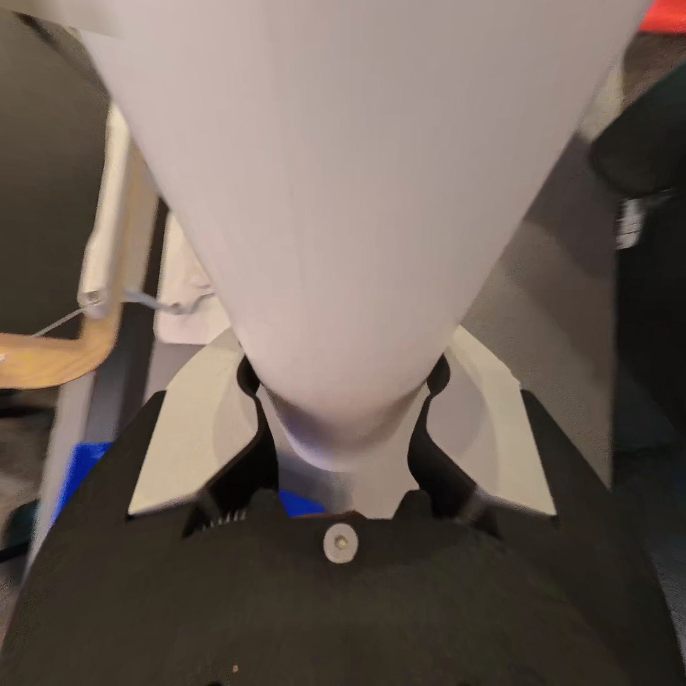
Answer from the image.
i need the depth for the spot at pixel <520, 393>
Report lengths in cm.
8.4 cm.
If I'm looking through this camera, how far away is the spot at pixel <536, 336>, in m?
0.299 m.
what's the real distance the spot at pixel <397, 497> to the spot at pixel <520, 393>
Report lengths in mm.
284 mm.
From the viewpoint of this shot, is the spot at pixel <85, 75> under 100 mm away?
No.
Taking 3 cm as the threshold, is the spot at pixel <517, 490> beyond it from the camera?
Yes.
